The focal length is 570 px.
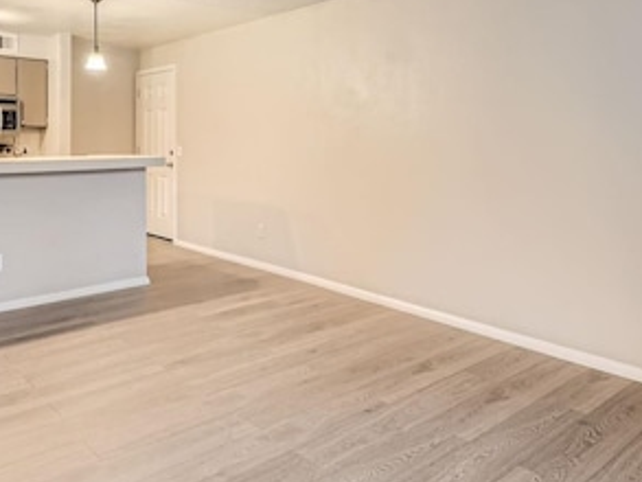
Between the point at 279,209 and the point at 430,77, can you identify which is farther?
the point at 279,209

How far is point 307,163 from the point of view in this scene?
15.7 feet

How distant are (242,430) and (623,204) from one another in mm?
2218

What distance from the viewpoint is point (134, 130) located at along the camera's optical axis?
6851 mm

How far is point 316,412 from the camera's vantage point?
269 cm

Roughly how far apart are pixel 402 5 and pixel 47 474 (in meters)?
3.41

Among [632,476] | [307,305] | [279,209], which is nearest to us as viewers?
[632,476]

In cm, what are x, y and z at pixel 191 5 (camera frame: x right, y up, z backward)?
(-108, 195, -444)

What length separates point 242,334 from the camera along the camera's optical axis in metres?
3.63

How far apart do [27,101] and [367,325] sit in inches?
174

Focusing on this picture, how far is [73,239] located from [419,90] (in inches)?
109

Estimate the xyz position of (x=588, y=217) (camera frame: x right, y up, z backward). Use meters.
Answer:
(1.43, 0.15, -3.26)

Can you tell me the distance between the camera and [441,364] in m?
3.31

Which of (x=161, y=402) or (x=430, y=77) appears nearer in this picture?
(x=161, y=402)

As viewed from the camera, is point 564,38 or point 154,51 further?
point 154,51

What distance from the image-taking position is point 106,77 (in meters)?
6.48

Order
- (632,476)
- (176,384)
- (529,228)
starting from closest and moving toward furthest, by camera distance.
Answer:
(632,476) < (176,384) < (529,228)

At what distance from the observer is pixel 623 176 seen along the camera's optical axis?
310 cm

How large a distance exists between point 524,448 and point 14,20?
5.36m

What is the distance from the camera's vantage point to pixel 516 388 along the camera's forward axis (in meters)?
3.06

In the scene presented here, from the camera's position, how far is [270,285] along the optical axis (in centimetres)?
475

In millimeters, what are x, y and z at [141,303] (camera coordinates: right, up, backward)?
(-1321, -430, -4164)

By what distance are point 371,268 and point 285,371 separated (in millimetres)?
1489
